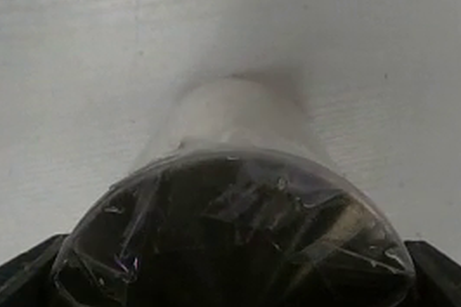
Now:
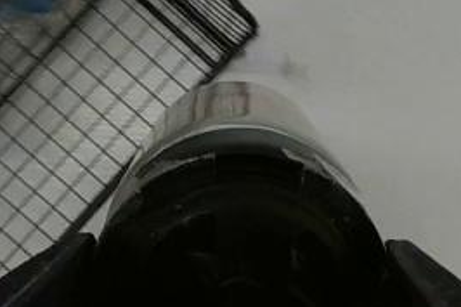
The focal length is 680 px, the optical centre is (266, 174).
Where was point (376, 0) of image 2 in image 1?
out of view
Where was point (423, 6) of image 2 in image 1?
out of view
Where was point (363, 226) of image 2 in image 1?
moved
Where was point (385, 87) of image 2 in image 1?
out of view
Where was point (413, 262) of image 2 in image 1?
on the gripper
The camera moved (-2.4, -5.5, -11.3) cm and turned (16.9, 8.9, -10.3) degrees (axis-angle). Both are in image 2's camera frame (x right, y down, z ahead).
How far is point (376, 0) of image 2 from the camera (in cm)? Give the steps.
Same point in image 1: out of view, so can't triangulate
Depth by eye ~ 40.4 cm
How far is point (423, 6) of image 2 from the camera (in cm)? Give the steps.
Same point in image 1: out of view, so can't triangulate
Depth by eye ~ 40.8 cm
